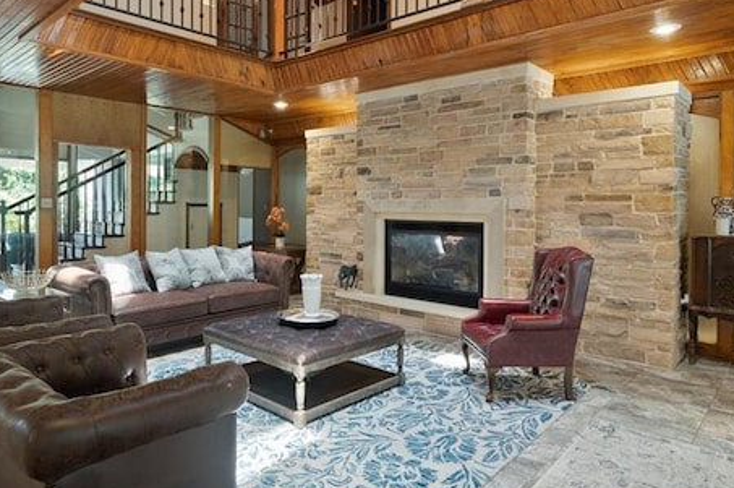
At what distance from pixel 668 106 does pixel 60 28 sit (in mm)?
5071

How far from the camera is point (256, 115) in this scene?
7.49 m

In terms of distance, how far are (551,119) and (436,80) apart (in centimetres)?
123

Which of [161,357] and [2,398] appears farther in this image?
[161,357]

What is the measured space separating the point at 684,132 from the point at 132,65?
16.6 feet

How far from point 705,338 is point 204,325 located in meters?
4.69

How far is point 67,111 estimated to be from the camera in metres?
5.74

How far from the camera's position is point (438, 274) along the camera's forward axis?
5.67 m

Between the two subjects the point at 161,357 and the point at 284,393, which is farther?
the point at 161,357

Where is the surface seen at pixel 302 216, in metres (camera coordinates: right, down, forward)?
(-1.15, -0.49, 8.78)

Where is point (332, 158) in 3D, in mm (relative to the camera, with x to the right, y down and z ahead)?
(-467, -1153, 6701)

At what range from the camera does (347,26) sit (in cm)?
706

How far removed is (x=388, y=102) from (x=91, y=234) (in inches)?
167

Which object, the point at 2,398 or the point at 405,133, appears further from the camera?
the point at 405,133

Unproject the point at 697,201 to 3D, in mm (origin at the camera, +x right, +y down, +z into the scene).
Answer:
(3055, -412, 5006)

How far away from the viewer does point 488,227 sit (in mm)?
5197

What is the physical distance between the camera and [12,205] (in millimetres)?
5896

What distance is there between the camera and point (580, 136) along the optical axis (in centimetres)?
485

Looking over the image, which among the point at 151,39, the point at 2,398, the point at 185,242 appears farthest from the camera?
the point at 185,242

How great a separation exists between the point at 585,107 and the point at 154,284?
4570 millimetres

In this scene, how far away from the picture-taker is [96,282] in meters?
4.27

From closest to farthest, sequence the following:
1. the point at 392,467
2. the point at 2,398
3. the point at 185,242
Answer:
the point at 2,398
the point at 392,467
the point at 185,242

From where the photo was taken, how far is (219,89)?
5573 mm
